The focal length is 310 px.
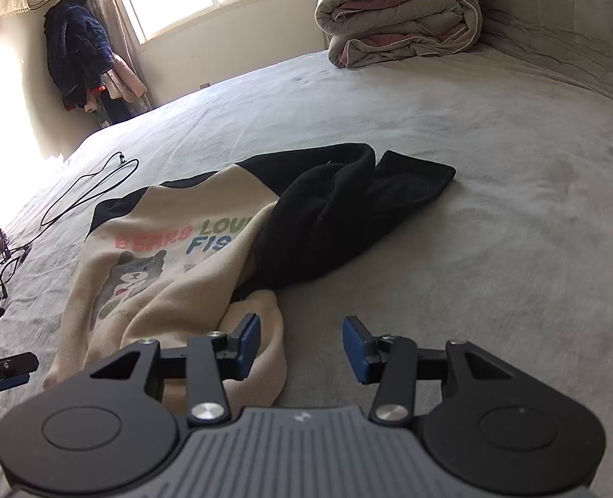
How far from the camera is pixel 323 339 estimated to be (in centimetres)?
20.5

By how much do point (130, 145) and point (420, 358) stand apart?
106.3cm

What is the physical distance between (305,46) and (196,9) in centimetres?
93.8

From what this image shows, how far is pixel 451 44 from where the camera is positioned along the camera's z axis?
0.669m

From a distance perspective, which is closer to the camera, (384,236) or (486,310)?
(486,310)

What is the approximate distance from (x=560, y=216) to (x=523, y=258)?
74 mm

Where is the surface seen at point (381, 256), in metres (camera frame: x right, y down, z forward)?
(0.061, 0.006, 0.248)

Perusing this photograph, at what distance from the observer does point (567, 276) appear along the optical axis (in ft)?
0.571

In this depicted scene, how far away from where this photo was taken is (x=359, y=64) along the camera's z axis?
0.756 metres

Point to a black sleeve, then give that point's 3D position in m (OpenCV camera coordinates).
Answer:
[340,214], at (0.026, -0.027, 0.245)

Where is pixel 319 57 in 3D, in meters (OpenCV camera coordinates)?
(0.053, -0.753, 1.065)

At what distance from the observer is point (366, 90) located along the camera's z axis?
22.66 inches

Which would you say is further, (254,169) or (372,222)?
(254,169)

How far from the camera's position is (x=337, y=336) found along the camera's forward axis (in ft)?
0.671

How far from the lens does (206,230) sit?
344mm

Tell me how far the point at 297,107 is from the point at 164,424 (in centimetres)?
64.0

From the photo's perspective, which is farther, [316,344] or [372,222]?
[372,222]

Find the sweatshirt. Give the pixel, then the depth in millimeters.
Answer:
(159, 261), 323 millimeters

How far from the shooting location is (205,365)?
77 millimetres
